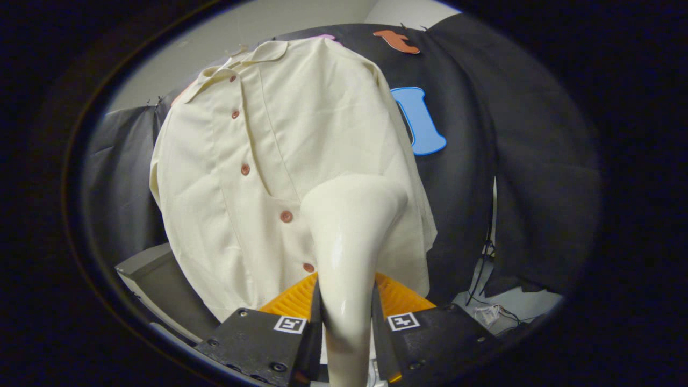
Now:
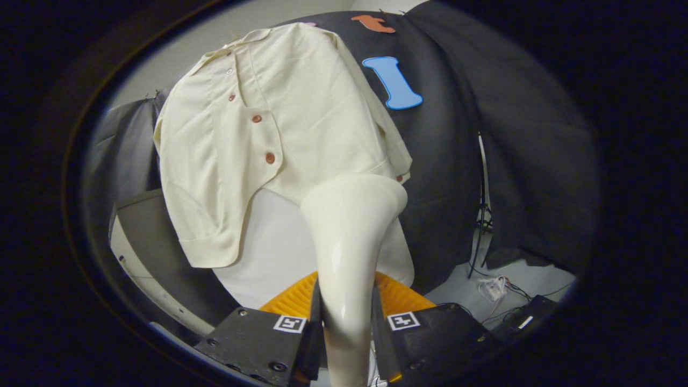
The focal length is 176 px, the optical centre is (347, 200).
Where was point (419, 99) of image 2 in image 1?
[443, 141]
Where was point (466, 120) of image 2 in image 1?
[485, 163]
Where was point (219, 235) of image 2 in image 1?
hidden
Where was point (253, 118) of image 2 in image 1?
[282, 210]
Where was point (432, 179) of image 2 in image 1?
[446, 225]
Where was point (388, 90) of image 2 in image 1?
[412, 130]
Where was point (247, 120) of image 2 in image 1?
[273, 212]
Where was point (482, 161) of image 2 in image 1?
[493, 202]
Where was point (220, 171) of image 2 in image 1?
[246, 264]
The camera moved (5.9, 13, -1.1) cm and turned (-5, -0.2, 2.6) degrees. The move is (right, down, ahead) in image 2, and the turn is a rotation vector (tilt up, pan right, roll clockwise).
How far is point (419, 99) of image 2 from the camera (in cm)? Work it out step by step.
Match in image 1: (443, 141)
Lens distortion: too large to triangulate
Depth ≈ 50.0 cm
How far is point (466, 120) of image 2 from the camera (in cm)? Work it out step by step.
Match in image 1: (485, 163)
Lens distortion: too large to triangulate
Depth ≈ 51.3 cm
